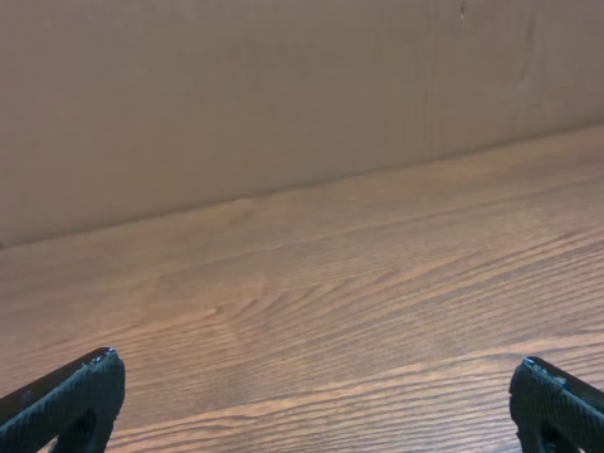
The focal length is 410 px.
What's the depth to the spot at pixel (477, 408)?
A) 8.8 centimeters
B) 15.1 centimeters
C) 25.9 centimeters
C
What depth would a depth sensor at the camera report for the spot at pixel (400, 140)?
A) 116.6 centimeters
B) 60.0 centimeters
B
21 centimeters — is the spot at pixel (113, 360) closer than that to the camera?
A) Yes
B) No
A
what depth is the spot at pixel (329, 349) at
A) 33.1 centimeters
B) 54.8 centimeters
A
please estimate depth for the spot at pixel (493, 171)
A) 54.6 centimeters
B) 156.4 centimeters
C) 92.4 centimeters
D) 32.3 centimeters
A
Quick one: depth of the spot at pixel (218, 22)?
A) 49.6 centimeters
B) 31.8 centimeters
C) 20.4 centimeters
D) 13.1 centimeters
A
